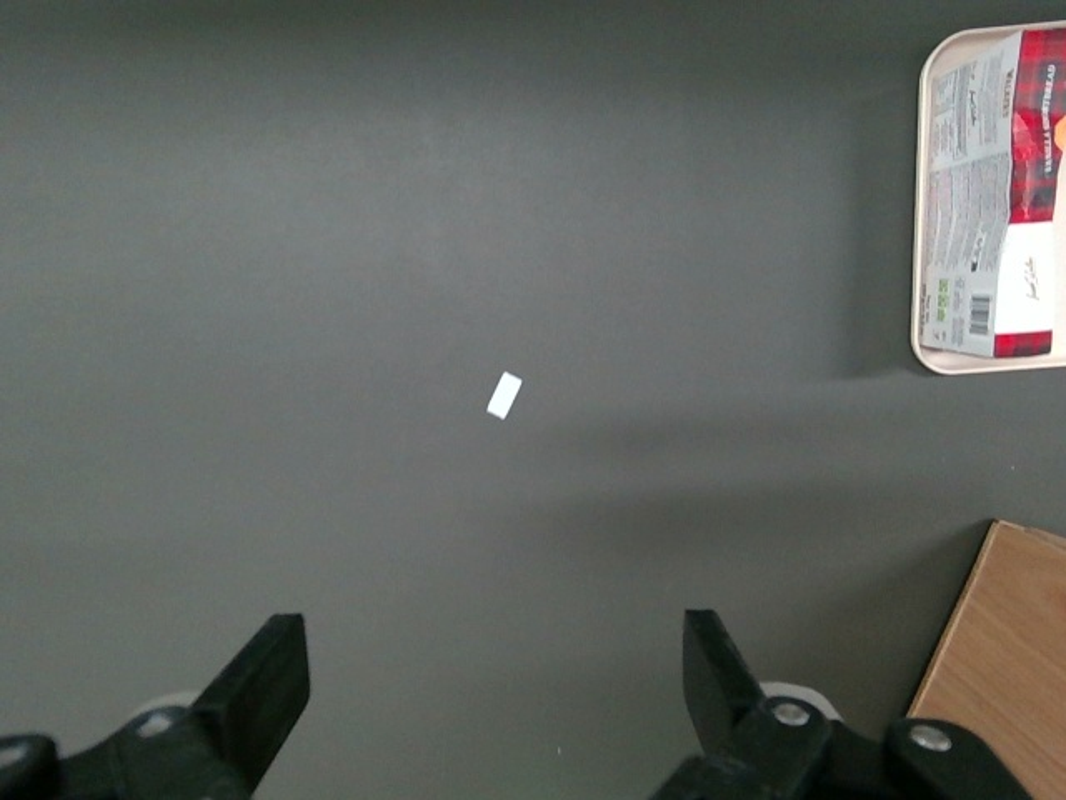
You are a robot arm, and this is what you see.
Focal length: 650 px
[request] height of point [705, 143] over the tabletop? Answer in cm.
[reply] Its height is 0.0 centimeters.
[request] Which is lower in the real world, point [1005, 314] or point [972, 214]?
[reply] It's point [972, 214].
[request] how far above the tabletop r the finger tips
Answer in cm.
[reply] The tips are 39.6 centimeters up.
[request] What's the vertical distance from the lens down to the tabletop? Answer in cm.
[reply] The camera is at 54.9 centimeters.
